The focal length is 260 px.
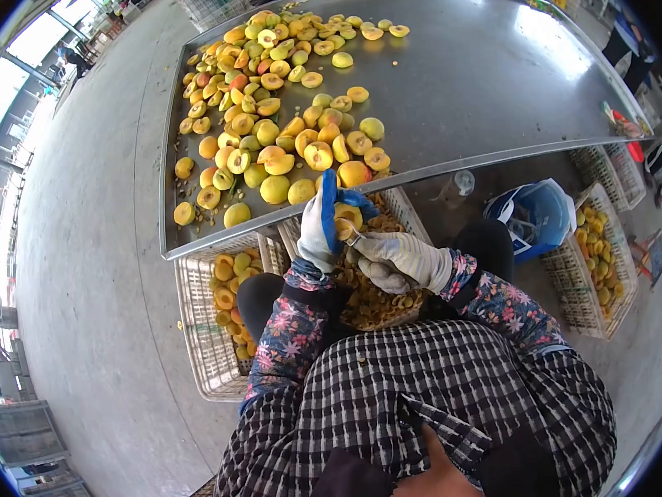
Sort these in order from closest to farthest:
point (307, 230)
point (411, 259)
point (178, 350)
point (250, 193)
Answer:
point (411, 259) < point (307, 230) < point (250, 193) < point (178, 350)

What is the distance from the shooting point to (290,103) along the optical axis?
2.212 ft

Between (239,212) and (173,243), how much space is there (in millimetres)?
247

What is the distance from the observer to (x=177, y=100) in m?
0.741

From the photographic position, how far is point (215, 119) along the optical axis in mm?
706

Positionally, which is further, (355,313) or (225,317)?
(225,317)

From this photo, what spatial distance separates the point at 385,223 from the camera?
859 mm

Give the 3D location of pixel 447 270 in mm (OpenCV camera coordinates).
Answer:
(162, 29, 329)

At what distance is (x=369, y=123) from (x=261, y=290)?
0.440m

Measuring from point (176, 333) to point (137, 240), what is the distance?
686 mm

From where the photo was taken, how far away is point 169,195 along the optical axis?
25.39 inches

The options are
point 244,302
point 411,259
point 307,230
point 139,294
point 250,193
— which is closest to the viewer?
point 411,259

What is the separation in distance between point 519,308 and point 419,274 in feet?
0.552

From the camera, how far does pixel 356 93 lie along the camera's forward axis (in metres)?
0.581

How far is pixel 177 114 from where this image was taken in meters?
0.732

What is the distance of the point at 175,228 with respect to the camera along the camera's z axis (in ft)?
2.088

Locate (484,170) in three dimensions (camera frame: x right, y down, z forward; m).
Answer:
(0.716, -0.365, 1.000)

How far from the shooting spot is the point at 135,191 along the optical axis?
4.517 feet

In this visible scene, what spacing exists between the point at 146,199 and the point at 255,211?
1262mm

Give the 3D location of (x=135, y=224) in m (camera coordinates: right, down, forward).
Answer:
(-1.288, -0.169, 1.319)

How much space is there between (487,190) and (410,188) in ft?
1.215

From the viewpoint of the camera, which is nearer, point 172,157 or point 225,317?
point 172,157

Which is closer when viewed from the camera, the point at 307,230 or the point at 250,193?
the point at 307,230
